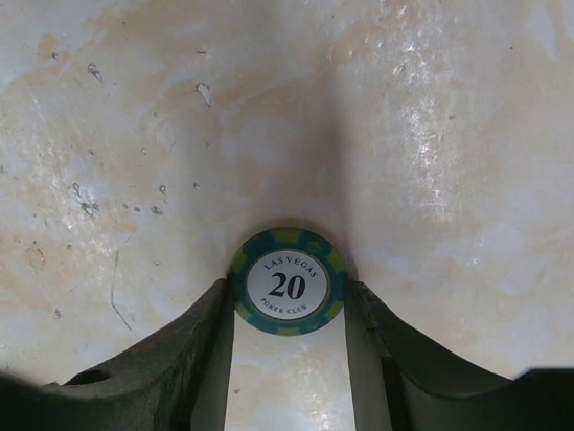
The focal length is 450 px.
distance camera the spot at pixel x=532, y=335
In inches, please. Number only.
6.2
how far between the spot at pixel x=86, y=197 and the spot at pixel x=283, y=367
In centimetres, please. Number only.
8.9
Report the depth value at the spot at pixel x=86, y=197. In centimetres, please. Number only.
14.1
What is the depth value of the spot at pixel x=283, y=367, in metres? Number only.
0.164
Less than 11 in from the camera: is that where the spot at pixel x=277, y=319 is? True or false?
True.
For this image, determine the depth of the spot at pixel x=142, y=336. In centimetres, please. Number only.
16.0
